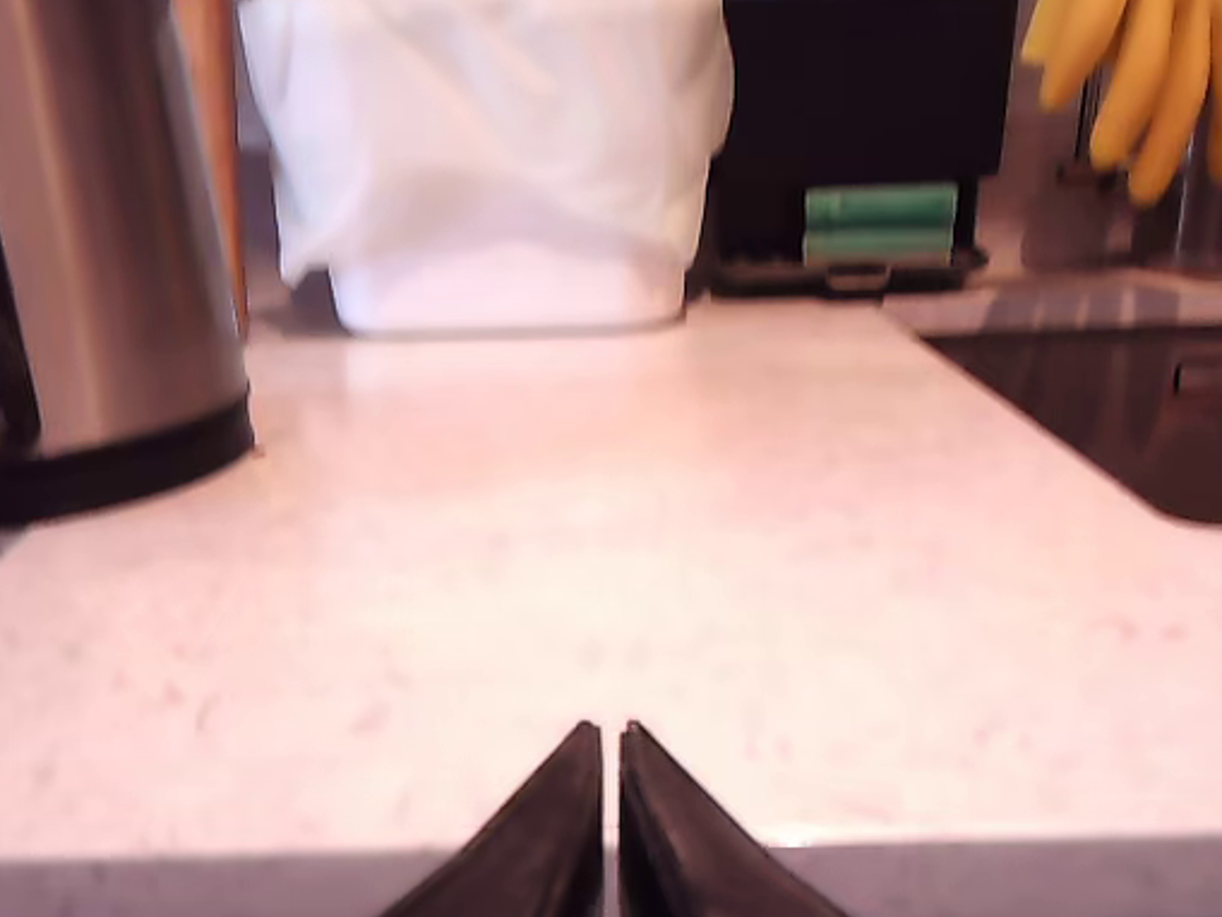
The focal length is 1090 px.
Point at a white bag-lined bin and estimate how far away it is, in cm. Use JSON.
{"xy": [493, 140], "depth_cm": 57.4}
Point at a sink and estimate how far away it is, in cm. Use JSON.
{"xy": [1201, 414], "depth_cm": 74.9}
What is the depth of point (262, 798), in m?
0.195
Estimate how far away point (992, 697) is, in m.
0.219
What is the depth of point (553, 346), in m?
0.587
